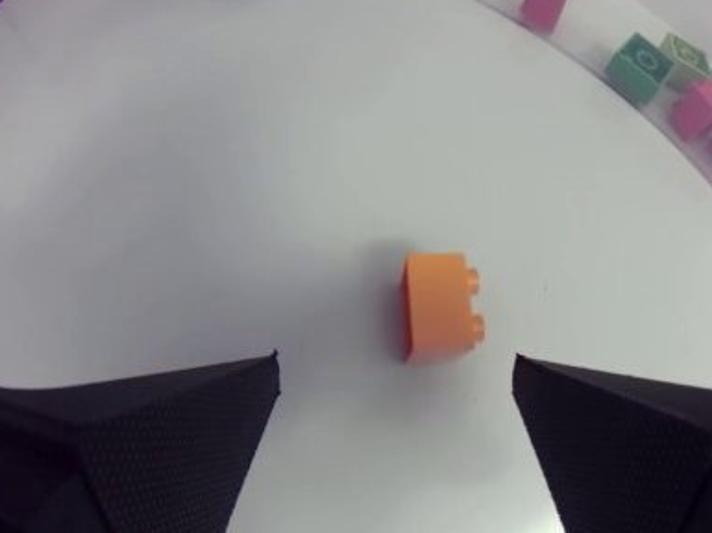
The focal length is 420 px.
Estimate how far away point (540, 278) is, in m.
0.167
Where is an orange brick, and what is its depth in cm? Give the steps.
Pixel: (441, 282)
Edges: (439, 254), (445, 356)
Span in the image = √((445 - 439)² + (356 - 254)²) = 102 px
True span ≈ 3.2 cm
Distance from the camera = focal length · true span / span in the image = 420 · 3.2 / 102 = 13.2 cm
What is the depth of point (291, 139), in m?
0.182
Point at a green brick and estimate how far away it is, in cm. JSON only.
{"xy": [637, 67], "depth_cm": 18.3}
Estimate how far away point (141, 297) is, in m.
0.153
